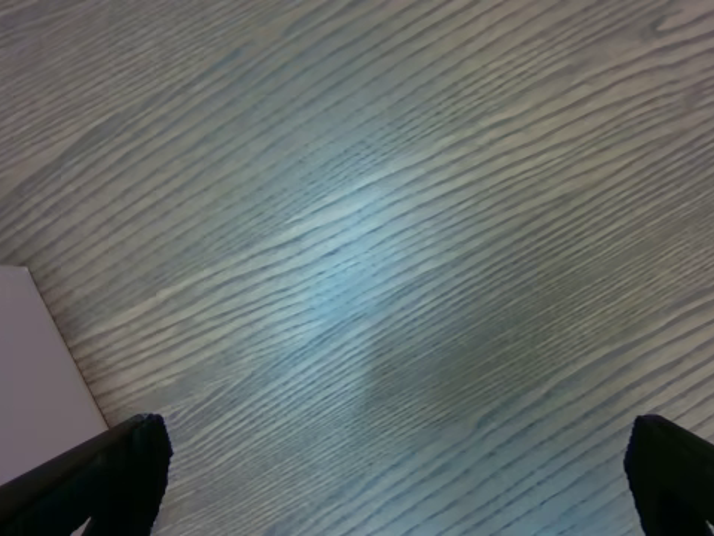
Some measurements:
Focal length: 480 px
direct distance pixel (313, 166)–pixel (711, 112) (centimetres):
26
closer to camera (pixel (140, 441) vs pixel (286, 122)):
pixel (140, 441)
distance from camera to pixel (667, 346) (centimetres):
29
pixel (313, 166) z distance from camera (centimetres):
32
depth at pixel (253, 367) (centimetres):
31
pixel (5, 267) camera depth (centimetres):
31
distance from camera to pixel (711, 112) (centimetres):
29
